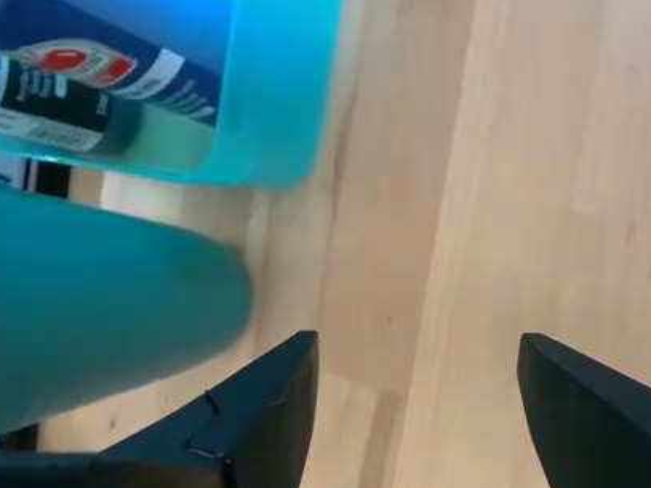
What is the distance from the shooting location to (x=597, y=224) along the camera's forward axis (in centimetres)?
16.8

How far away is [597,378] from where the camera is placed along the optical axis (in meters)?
0.08

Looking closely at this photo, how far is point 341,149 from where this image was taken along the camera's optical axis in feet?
0.74

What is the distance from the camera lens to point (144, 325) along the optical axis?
186mm

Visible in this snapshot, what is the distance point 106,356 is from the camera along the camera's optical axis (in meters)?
0.17

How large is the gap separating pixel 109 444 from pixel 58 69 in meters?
0.22

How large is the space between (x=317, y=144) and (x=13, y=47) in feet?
0.37

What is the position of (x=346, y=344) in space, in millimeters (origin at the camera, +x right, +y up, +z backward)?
(9, -43, -218)

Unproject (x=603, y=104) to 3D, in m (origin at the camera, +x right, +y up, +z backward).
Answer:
(0.094, 0.047, -0.169)

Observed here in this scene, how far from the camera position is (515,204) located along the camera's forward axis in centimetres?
18.3

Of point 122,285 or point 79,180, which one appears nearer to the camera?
point 122,285

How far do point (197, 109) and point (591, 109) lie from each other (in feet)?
0.47

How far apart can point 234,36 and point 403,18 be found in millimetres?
79

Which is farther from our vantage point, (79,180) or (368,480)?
(79,180)

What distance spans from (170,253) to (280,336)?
64 millimetres

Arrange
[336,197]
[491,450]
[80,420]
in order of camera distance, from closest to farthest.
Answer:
[491,450]
[336,197]
[80,420]

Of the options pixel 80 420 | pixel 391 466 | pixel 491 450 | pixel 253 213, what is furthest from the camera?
pixel 80 420

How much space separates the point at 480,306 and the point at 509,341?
0.054ft

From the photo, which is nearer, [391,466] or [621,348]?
[621,348]

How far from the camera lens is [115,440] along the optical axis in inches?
11.65

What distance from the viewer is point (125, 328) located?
0.18m

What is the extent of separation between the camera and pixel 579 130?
17.3 centimetres

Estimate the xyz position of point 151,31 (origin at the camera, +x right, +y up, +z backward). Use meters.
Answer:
(-0.053, 0.066, -0.167)
